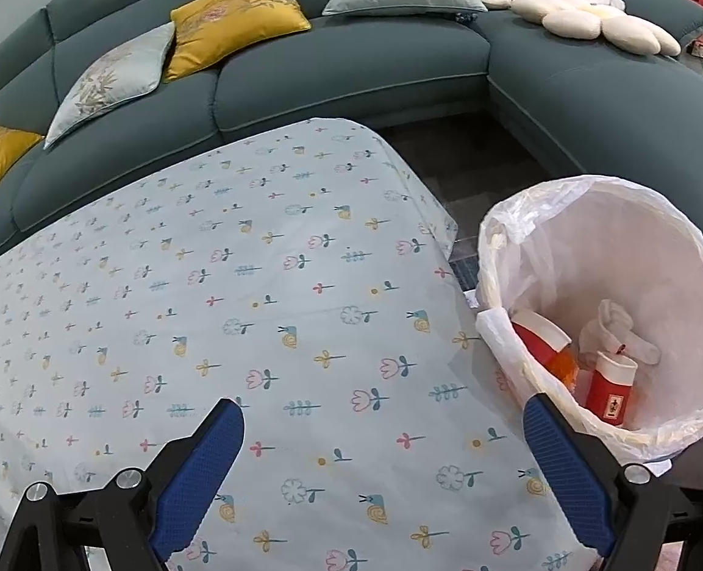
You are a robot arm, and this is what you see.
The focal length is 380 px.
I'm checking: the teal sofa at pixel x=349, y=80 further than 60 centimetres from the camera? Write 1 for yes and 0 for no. 1
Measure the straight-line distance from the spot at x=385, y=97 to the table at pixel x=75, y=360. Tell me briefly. roughly 82.4 centimetres
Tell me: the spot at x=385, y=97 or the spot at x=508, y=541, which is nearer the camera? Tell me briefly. The spot at x=508, y=541 is the nearer one.
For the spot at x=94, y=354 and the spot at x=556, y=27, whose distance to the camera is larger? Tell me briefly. My answer is the spot at x=556, y=27.
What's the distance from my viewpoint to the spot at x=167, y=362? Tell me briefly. 28.1 centimetres from the camera.
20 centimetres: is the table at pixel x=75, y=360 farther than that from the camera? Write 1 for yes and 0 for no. 1
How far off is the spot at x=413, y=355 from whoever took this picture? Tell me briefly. Estimated at 25.2 centimetres.
